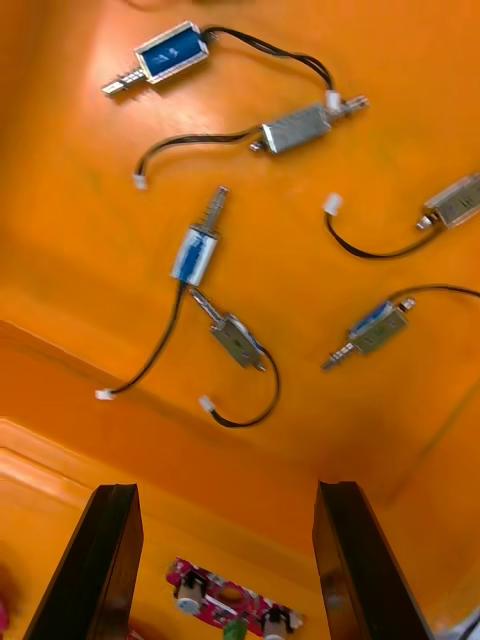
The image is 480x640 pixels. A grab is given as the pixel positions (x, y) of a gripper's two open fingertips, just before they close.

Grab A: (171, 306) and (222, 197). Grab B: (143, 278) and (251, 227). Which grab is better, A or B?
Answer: B

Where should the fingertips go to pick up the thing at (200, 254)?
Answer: [[163, 239], [227, 267]]

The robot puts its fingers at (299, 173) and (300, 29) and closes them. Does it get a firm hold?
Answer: Yes

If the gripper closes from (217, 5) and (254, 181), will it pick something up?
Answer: Yes

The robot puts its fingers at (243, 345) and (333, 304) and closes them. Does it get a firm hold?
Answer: No

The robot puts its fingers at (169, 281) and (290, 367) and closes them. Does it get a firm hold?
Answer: No

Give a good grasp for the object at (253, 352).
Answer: [[206, 348], [254, 307]]

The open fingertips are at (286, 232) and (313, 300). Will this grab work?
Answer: No

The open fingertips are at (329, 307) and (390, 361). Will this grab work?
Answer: Yes

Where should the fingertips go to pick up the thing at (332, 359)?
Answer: [[341, 309], [384, 354]]

